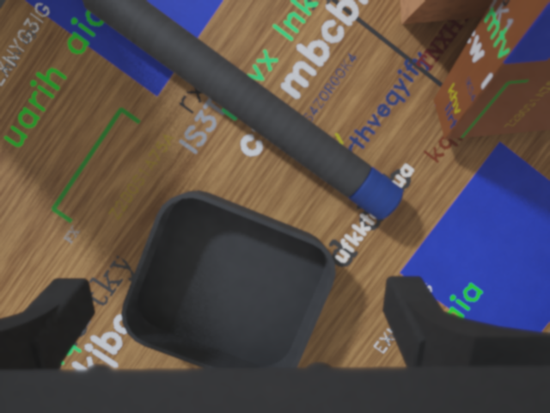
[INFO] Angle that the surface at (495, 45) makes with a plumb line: 0 deg
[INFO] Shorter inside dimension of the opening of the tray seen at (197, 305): 5.3 centimeters
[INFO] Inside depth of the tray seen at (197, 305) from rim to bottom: 1.3 centimeters
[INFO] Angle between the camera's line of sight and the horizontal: 84 deg
